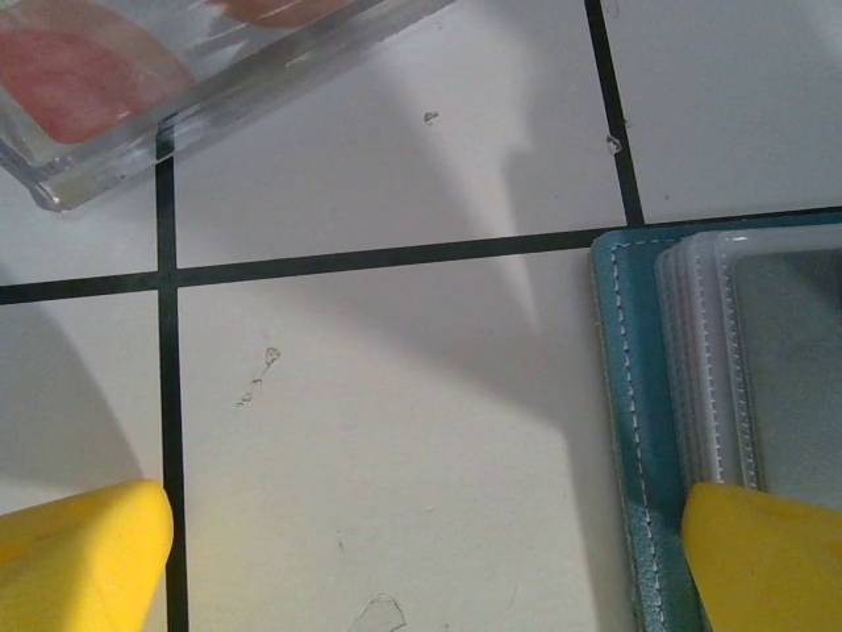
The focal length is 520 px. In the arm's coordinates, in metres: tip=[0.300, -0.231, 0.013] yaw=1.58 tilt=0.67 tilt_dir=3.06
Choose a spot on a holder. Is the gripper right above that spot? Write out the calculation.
Holder: at (641, 436)
Where the gripper would land: (423, 503)
Offset right in the picture ~ 0.040 m
Offset up in the picture ~ 0.013 m
Picture right, in the arm's axes = (cos(yaw), sin(yaw)) = (cos(1.58), sin(1.58)) = (-0.009, 1.000)
Picture up, in the arm's axes = (-sin(yaw), cos(yaw)) = (-1.000, -0.009)
Move = offset right * picture right + offset up * picture up = 0.040 * (-0.009, 1.000) + 0.013 * (-1.000, -0.009) = (-0.013, 0.040) m
New position = tip + move = (0.300, -0.231) + (-0.013, 0.040) = (0.287, -0.191) m
Distance to move = sqrt((-0.013)**2 + 0.040**2) = 0.042 m
Lined up (within 0.02 m)? 0.042 >= 0.02, so no
